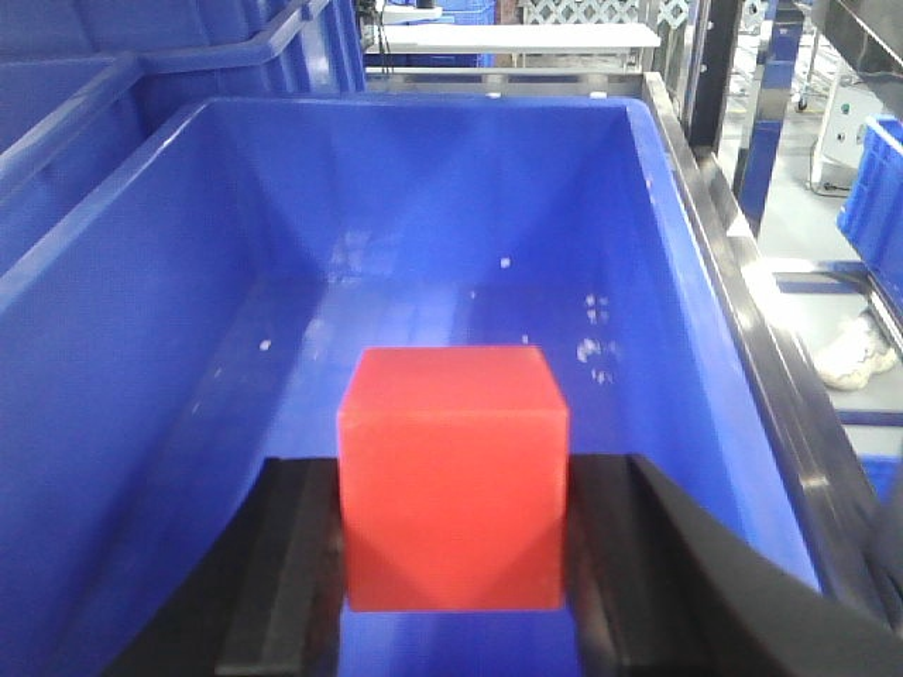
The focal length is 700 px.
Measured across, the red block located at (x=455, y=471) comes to 3.4 centimeters.
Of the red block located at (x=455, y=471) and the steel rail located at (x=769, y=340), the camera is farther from the steel rail.
